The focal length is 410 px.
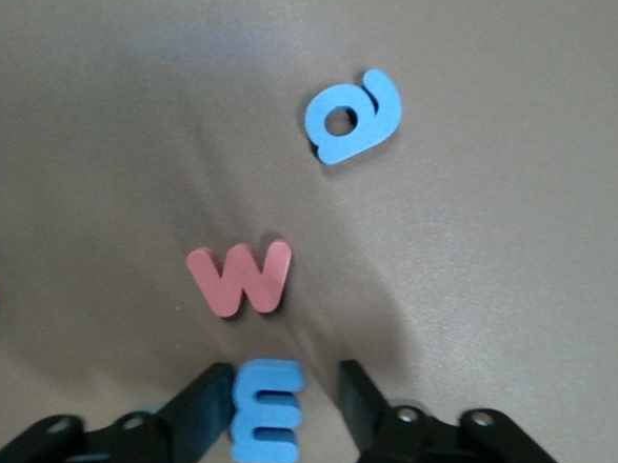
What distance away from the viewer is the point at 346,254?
148mm

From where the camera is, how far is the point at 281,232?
5.77 inches

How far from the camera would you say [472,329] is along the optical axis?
152 millimetres

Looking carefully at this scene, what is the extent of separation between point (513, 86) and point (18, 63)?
17.4 centimetres

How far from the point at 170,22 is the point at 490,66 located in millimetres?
114

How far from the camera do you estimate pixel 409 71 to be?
5.62 inches

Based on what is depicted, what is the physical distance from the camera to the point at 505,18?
0.466ft

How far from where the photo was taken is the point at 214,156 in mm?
144

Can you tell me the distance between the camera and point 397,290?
0.491 ft

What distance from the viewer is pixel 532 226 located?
0.488 feet

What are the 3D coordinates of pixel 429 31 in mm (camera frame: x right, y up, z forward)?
(42, 71, 142)

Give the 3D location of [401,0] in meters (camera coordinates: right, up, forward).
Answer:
(0.033, 0.081, 0.141)

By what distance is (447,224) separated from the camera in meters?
0.148

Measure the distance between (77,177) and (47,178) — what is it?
0.034ft

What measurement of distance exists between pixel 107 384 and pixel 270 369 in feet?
0.201

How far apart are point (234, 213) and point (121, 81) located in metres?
0.060

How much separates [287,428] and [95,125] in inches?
5.11

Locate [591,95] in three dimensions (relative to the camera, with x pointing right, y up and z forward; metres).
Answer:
(0.103, 0.050, 0.145)
